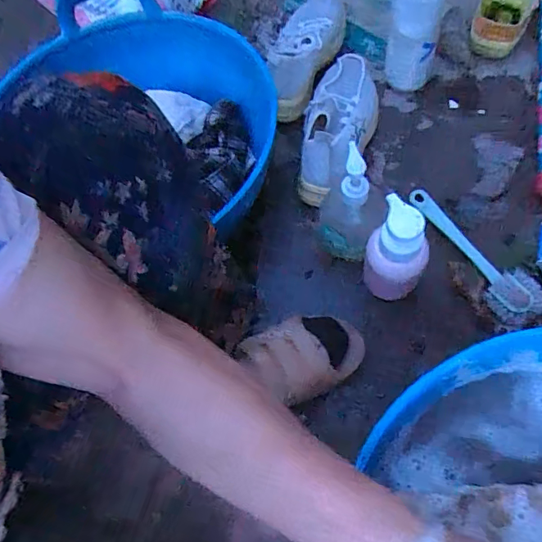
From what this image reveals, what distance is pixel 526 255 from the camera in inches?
22.54

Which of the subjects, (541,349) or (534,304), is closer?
(541,349)

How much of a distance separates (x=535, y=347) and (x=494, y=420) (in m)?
0.07

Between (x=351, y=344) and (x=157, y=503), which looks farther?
(x=351, y=344)

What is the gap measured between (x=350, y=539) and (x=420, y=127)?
588 mm

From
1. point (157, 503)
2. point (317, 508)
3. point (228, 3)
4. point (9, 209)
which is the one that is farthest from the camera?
point (228, 3)

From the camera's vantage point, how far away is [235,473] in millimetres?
276

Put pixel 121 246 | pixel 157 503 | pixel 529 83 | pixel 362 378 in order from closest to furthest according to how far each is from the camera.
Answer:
pixel 121 246
pixel 157 503
pixel 362 378
pixel 529 83

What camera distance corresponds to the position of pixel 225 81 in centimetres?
67.3

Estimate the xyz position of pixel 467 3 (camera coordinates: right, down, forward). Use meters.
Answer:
(0.312, -0.424, 0.731)

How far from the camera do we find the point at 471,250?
0.57 meters

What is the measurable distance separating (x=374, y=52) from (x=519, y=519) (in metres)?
0.66

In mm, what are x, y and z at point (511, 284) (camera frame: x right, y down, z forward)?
(283, 16, 538)

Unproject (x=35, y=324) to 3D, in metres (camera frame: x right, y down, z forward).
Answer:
(-0.117, 0.027, 0.242)

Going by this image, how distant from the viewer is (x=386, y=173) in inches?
26.48

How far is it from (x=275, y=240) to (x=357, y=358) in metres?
0.21

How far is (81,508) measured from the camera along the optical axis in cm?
36.7

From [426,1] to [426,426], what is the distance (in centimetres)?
49.8

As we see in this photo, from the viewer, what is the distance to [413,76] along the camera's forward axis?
67.8cm

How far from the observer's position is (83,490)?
37.0cm

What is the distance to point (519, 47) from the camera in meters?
0.68

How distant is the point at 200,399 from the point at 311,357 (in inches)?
10.34

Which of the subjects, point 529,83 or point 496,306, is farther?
point 529,83
